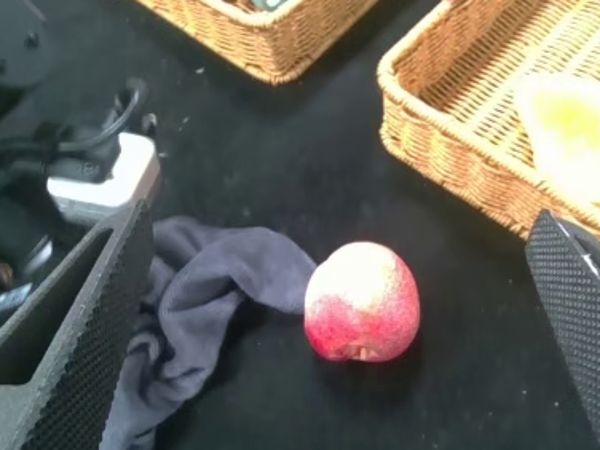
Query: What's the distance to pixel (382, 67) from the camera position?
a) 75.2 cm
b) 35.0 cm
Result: b
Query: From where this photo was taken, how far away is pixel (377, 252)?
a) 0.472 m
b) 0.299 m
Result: b
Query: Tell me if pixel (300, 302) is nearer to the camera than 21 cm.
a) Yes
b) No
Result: b
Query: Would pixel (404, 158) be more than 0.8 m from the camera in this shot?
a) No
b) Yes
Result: a
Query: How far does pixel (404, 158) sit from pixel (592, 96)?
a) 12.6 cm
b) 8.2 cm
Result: a
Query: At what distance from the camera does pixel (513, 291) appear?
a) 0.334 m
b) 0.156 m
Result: a
